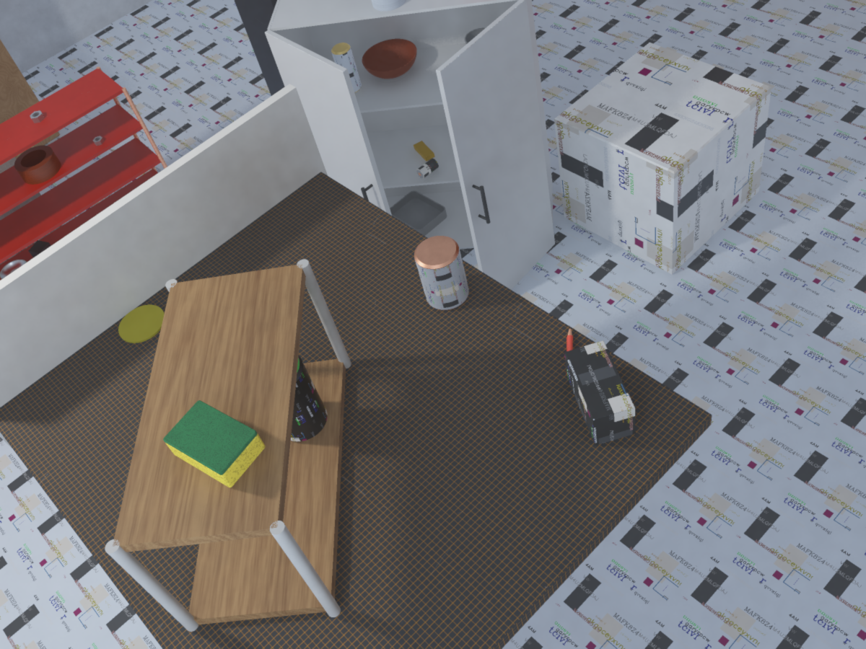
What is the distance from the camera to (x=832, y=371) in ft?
7.578

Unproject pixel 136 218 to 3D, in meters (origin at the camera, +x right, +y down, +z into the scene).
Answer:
(-0.517, -0.185, 1.564)

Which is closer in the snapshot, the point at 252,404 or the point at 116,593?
the point at 252,404

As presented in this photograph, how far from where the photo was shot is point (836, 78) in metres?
3.023

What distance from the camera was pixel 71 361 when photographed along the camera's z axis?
5.244 feet

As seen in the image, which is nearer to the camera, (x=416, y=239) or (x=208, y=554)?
(x=208, y=554)

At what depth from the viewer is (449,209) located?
116.44 inches

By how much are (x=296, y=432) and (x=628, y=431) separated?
48.8cm

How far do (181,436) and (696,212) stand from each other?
183.0cm

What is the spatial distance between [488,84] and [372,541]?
1.294m

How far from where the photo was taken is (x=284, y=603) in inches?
47.51

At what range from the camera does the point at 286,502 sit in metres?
1.308

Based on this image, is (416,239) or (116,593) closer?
(416,239)

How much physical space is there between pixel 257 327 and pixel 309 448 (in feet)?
0.761

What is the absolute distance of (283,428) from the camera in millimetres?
1111

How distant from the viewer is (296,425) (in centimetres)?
133.2

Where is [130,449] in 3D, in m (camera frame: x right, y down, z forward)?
(-0.486, 0.201, 1.446)
